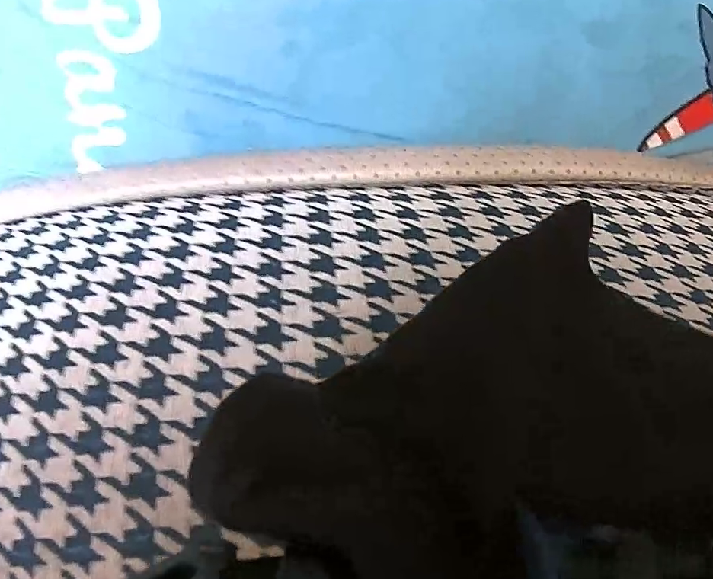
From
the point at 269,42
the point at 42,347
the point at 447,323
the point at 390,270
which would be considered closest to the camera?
the point at 447,323

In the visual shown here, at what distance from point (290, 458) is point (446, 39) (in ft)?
1.044

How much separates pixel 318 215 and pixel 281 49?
0.393ft

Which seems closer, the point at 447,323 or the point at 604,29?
the point at 447,323

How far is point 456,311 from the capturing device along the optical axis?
0.537 ft

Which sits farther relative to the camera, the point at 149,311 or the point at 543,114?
the point at 543,114

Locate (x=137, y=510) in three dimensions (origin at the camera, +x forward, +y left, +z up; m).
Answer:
(0.181, 0.081, -0.074)

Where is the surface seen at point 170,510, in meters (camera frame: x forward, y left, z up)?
(0.181, 0.068, -0.074)

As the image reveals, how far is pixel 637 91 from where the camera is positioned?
1.249 ft

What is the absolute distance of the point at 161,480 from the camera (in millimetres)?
190

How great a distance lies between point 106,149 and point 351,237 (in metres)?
0.185

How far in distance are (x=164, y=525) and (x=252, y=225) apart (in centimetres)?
17.3

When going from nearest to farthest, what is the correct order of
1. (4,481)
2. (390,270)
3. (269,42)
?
(4,481) → (390,270) → (269,42)

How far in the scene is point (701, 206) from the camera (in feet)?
1.183

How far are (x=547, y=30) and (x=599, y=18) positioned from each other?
4.5 centimetres

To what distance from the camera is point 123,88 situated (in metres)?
0.333

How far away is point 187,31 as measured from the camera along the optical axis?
1.072 feet

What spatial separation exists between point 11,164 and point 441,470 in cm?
35.6

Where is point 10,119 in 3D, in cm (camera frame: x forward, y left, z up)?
(32.1, 23.9, 12.1)

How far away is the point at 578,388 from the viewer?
0.449 feet

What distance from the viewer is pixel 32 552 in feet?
0.542

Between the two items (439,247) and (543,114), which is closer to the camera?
(439,247)

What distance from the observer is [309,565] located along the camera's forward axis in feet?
0.292
